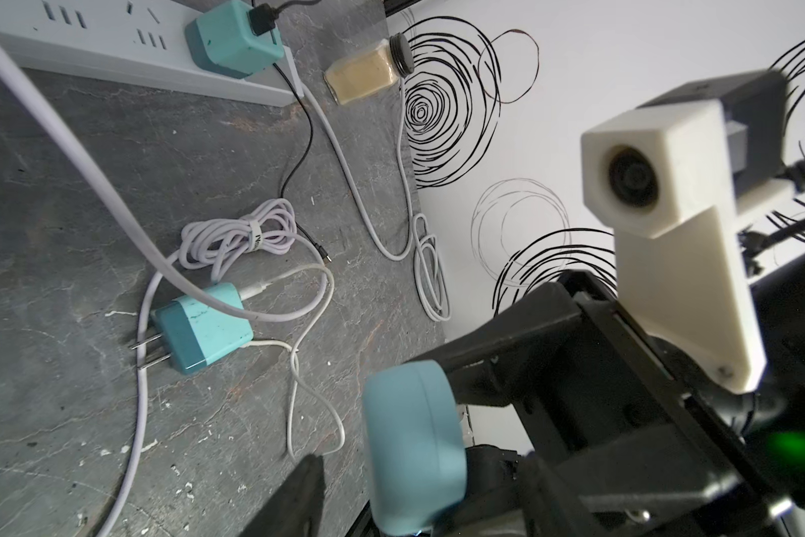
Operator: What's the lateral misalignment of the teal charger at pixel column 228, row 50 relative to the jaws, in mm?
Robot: With respect to the gripper tips, the lateral displacement of the teal charger at pixel column 228, row 50 is 123 millimeters left.
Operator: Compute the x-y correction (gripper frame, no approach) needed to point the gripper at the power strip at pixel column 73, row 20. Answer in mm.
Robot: In the tool frame, pointing the fingers straight at the power strip at pixel column 73, row 20 calls for a shift of 173 millimeters left and 114 millimeters up.
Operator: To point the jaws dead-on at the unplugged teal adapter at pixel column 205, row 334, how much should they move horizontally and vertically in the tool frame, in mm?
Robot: To line the gripper up with the unplugged teal adapter at pixel column 205, row 334 in its own frame, it should move 131 millimeters left and 41 millimeters down.
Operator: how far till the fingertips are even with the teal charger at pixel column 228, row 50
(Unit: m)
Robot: Counting only the direction the gripper points, the teal charger at pixel column 228, row 50 is ahead of the jaw tips by 0.192 meters.
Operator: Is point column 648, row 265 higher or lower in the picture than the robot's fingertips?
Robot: Point column 648, row 265 is higher in the picture.
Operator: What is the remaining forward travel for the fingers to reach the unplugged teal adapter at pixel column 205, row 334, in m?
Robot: The fingertips would draw even with the unplugged teal adapter at pixel column 205, row 334 after a forward move of 0.105 meters.
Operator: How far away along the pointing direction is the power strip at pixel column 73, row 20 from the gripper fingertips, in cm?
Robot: The fingertips would draw even with the power strip at pixel column 73, row 20 after a forward move of 14.1 centimeters.
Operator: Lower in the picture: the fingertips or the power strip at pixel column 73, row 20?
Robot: The fingertips are lower in the picture.
